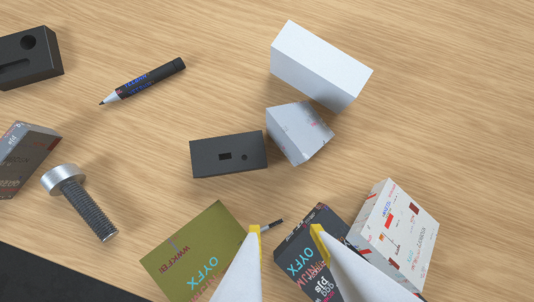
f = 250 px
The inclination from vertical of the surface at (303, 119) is 33 deg.
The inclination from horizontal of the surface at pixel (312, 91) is 90 deg.
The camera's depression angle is 83 deg.
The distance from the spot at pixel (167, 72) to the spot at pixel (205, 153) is 9.8 cm.
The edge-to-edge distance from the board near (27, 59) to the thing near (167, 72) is 5.5 cm.
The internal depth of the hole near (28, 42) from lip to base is 1.2 cm.
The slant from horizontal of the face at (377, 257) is 59 deg.
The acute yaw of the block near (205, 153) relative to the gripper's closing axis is 9 deg.
